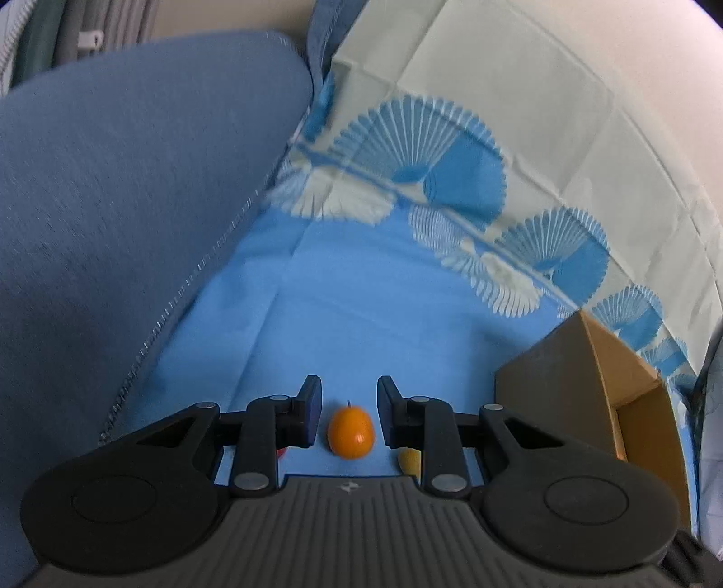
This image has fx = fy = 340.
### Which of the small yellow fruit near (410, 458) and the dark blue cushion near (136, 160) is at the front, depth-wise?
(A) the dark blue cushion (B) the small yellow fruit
A

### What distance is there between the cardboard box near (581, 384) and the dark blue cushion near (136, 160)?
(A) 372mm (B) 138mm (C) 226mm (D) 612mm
A

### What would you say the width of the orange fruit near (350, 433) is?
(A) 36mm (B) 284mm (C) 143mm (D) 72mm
A

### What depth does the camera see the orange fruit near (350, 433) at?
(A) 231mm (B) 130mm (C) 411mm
A

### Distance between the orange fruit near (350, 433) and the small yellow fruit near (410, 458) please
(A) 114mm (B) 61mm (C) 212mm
B

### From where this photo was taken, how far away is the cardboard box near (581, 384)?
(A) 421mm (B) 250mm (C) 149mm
B

